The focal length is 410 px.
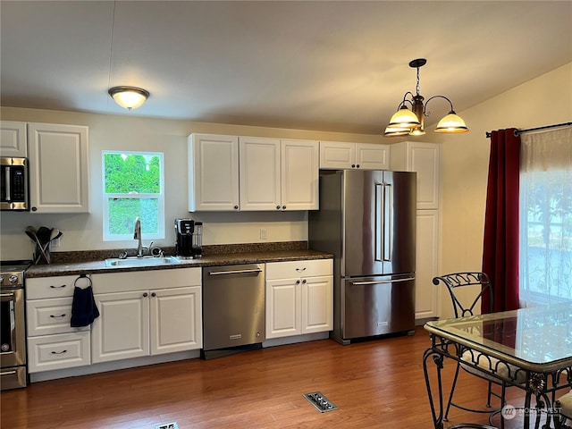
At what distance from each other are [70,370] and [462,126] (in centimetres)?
342

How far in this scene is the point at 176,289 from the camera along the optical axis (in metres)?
3.50

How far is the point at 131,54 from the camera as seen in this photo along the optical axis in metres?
2.70

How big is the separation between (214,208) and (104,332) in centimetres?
140

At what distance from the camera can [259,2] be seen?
227cm

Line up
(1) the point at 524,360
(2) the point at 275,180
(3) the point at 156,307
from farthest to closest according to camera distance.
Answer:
(2) the point at 275,180 → (3) the point at 156,307 → (1) the point at 524,360

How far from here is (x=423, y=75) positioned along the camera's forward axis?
345 cm

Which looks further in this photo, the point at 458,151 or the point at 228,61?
the point at 458,151

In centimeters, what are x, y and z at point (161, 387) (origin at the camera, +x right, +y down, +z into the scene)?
(-94, 130, 311)

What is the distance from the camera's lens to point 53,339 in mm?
3127

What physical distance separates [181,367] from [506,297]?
114 inches

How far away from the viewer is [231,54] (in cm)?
285

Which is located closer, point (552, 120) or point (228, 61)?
point (228, 61)

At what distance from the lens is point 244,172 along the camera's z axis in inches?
156

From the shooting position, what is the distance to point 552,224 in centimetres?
344

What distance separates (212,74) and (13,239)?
85.9 inches

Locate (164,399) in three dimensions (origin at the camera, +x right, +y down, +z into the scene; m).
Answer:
(-0.85, 1.31, 2.91)

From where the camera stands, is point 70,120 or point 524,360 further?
point 70,120

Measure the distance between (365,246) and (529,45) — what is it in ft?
6.92

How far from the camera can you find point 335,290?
4121mm

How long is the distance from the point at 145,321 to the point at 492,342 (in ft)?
8.47

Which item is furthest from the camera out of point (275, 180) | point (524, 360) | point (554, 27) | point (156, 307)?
point (275, 180)

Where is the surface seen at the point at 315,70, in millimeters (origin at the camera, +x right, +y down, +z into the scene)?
(224, -1114, 3188)
